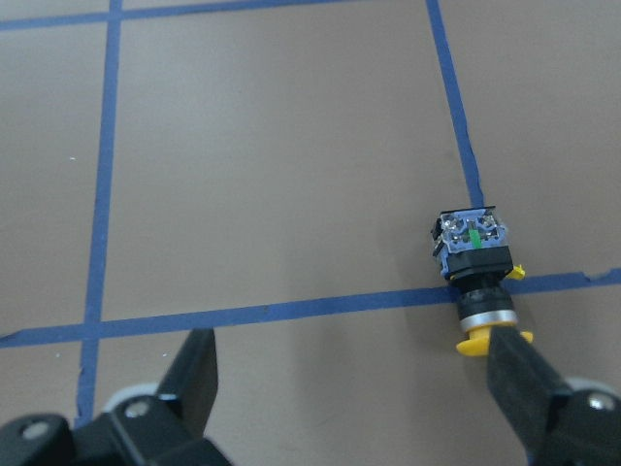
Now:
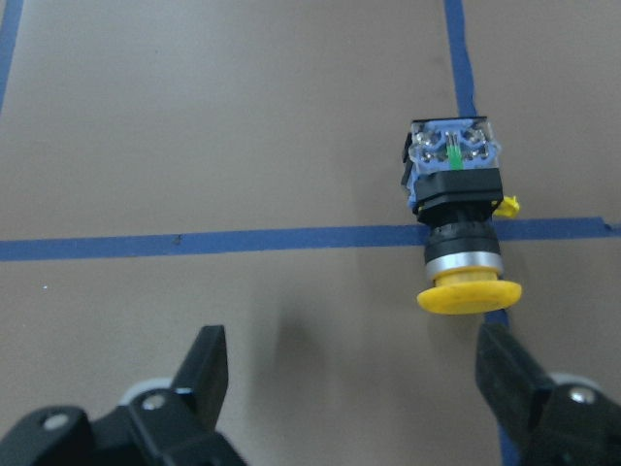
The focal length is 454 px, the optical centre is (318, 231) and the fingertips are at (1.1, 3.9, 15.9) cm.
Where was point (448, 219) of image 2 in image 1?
[475, 286]
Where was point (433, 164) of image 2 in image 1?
[460, 245]
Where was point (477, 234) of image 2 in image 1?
[498, 297]
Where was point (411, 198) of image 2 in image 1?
[445, 269]
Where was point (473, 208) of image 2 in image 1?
[492, 276]
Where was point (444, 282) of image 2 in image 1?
[477, 334]
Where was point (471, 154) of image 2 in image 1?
[486, 235]
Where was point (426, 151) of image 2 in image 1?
[453, 235]
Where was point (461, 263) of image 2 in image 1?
[488, 320]
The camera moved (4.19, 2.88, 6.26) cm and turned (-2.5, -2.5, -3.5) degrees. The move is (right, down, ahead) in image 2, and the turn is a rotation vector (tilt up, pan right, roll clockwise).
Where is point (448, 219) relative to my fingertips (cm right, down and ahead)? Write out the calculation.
In image 1: (475, 286)
Lens distortion: small
Corrected for the turn = (475, 286) rotated by (2.5, 2.5, 3.5) degrees = (494, 277)
Disparity in y = 277 - 219 = 58 px
Pixels from centre = 277 - 231 = 46 px
Depth = (focal length * move down - pixels from centre * move ahead) / disparity = (454 * 2.88 - 46 * 6.26) / 58 = (1307.52 - 287.96) / 58 = 1019.56 / 58 = 17.6 cm
Right of the camera = (x - centre x) * depth / focal length = (448 - 318) * 17.6 / 454 = 5.0 cm
Down from the camera = (y - centre y) * depth / focal length = (219 - 231) * 17.6 / 454 = -0.5 cm
Offset = (right, down, depth) - fingertips = (5.0, -0.5, 17.6) - (1.1, 3.9, 15.9) = (3.9, -4.4, 1.7) cm
Would the fingertips close on that exact spot? no
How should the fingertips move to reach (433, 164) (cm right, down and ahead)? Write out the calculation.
In image 1: (460, 245)
Lens distortion: small
Corrected for the turn = (460, 245) rotated by (2.5, 2.5, 3.5) degrees = (481, 235)
Disparity in y = 235 - 164 = 71 px
Pixels from centre = 235 - 231 = 4 px
Depth = (focal length * move down - pixels from centre * move ahead) / disparity = (454 * 2.88 - 4 * 6.26) / 71 = (1307.52 - 25.04) / 71 = 1282.48 / 71 = 18.1 cm
Right of the camera = (x - centre x) * depth / focal length = (433 - 318) * 18.1 / 454 = 4.6 cm
Down from the camera = (y - centre y) * depth / focal length = (164 - 231) * 18.1 / 454 = -2.7 cm
Offset = (right, down, depth) - fingertips = (4.6, -2.7, 18.1) - (1.1, 3.9, 15.9) = (3.5, -6.6, 2.2) cm
Would the fingertips close on that exact spot? no
